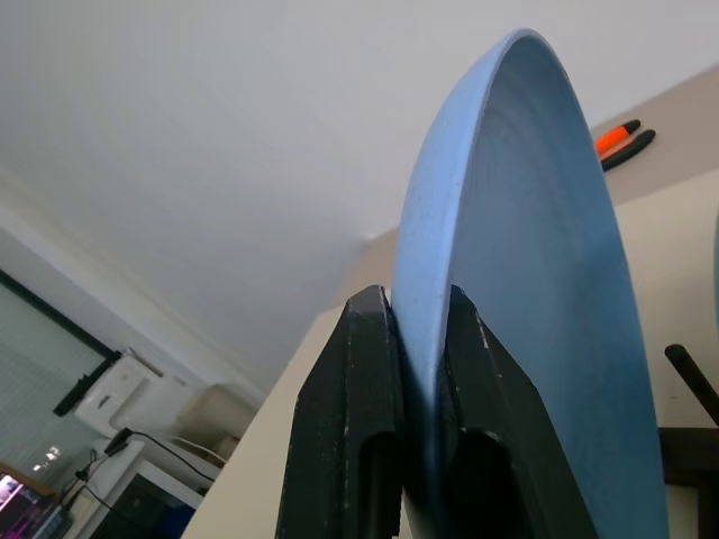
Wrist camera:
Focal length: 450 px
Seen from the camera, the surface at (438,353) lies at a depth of 7 centimetres.
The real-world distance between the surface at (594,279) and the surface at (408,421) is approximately 17 centimetres.
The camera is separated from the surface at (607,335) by 20 centimetres.
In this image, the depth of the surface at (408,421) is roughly 7 centimetres.
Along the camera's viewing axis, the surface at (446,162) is 8 centimetres out.
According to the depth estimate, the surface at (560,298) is 19 centimetres from the camera.
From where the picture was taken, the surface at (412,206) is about 8 centimetres away.
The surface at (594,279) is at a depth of 20 centimetres.
